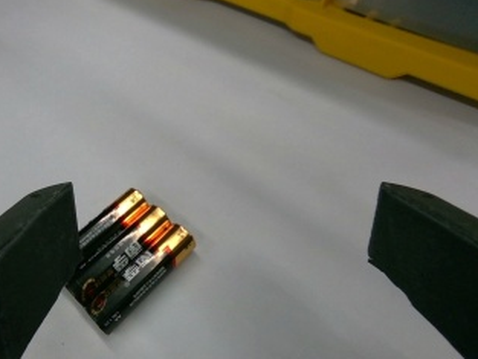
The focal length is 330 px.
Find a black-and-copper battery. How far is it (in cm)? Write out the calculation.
Location: (116, 301)
Edge pixels: (96, 321), (186, 230)
Span in the image = √((186 − 96)² + (321 − 230)²) = 128 px
True span ≈ 4.9 cm
Depth = focal length × true span ÷ span in the image = 330 × 4.9 ÷ 128 = 12.6 cm
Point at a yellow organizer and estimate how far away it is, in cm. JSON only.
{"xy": [399, 54], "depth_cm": 19.2}
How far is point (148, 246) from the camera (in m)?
0.14
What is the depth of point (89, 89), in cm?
21.7
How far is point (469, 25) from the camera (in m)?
0.17
